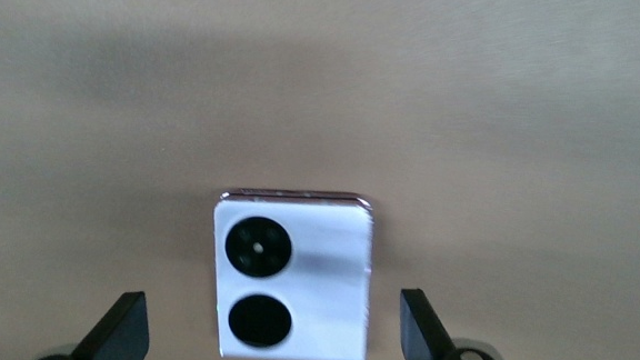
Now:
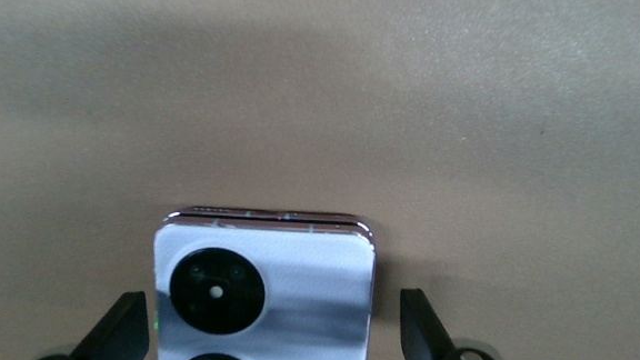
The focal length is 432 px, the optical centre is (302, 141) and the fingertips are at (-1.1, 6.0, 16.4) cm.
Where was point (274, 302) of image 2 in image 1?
[299, 256]
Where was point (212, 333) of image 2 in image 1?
[255, 279]
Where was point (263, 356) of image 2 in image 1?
[292, 296]
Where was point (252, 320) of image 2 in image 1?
[284, 269]
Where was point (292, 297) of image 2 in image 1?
[312, 252]
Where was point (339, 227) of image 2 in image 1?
[345, 201]
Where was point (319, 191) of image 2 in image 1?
[330, 174]
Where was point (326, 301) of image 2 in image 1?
[337, 256]
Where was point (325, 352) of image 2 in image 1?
[337, 292]
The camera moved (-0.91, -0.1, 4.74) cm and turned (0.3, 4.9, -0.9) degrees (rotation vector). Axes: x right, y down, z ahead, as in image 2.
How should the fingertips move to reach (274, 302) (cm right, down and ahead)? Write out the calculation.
In image 1: (299, 256)
Lens distortion: small
Without the rotation = (299, 256) rotated by (-0.3, -4.9, 0.9) degrees = (260, 259)
Shift in y = 259 - 302 = -43 px
Pixels from centre = 259 - 141 = 118 px
Depth = (focal length × move down - pixels from centre × move ahead) / shift = (432 × (-0.1) - 118 × 4.74) / (-43) = (-43.2 - 559.32) / (-43) = -602.52 / (-43) = 14.0 cm
Right of the camera = (x - centre x) × depth / focal length = (274 - 302) × 14.0 / 432 = -0.9 cm
Down from the camera = (y - centre y) × depth / focal length = (302 - 141) × 14.0 / 432 = 5.2 cm
From the fingertips = (right, down, depth) - fingertips = (-0.9, 5.2, 14.0) - (-1.1, 6.0, 16.4) = (0.2, -0.8, -2.4) cm
If I closed now, would that point be between the fingertips? yes
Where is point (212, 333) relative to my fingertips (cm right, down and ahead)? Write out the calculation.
In image 1: (255, 279)
Lens distortion: small
Without the rotation = (255, 279) rotated by (-0.3, -4.9, 0.9) degrees = (215, 282)
Shift in y = 282 - 333 = -51 px
Pixels from centre = 282 - 141 = 141 px
Depth = (focal length × move down - pixels from centre × move ahead) / shift = (432 × (-0.1) - 141 × 4.74) / (-51) = (-43.2 - 668.34) / (-51) = -711.54 / (-51) = 14.0 cm
Right of the camera = (x - centre x) × depth / focal length = (212 - 302) × 14.0 / 432 = -2.9 cm
Down from the camera = (y - centre y) × depth / focal length = (333 - 141) × 14.0 / 432 = 6.2 cm
From the fingertips = (right, down, depth) - fingertips = (-2.9, 6.2, 14.0) - (-1.1, 6.0, 16.4) = (-1.8, 0.2, -2.4) cm
If I closed now, would that point be between the fingertips? yes
